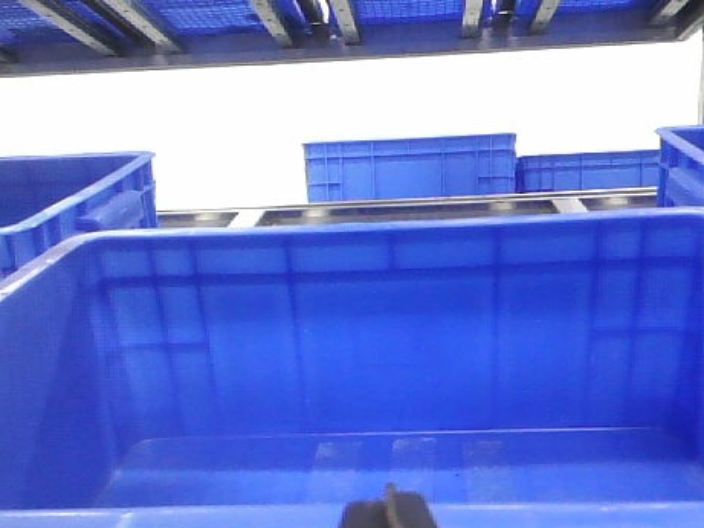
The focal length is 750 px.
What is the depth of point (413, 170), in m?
1.45
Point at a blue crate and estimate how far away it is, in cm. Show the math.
Position in the image: (472, 164)
Edges: (307, 172), (513, 163)
Apparent size = sqrt((513 - 307)**2 + (172 - 163)**2) = 206 px
Real size ~ 39.7 cm
Distance = focal length * real size / apparent size = 750 * 39.7 / 206 = 144.5 cm
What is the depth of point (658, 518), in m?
0.20
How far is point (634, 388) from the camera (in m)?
0.52
